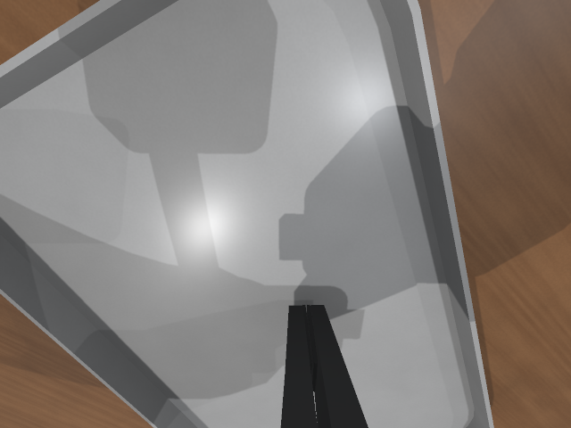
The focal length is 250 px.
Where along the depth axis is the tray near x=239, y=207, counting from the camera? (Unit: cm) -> That's 9.9 cm.
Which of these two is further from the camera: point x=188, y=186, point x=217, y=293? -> Point x=217, y=293, I'd say.
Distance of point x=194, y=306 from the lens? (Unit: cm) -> Depth: 12.0 cm.
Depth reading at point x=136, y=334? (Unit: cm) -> Somewhere near 12.9 cm.
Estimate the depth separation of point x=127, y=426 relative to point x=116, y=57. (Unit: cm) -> 9.3 cm.
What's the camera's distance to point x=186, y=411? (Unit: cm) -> The camera is 15.7 cm from point x=186, y=411.
